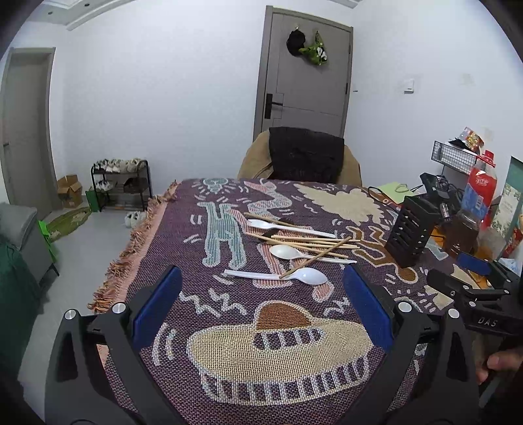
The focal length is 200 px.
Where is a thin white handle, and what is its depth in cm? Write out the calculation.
Position in the image: (277, 226)
Endpoints: (272, 225), (336, 236)
Size in the image = √((336 - 272)² + (236 - 225)²) = 65 px
True size ≈ 13.2 cm
Distance from the camera = focal length × true size / size in the image = 200 × 13.2 / 65 = 40.6 cm
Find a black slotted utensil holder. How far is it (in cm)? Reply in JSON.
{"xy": [418, 217], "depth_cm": 27.7}
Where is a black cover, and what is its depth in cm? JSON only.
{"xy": [302, 154], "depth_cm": 72.2}
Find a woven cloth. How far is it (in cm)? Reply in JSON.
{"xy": [240, 350], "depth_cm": 17.8}
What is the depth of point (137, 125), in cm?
149.8
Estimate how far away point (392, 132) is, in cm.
109.5
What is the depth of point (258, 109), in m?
1.608
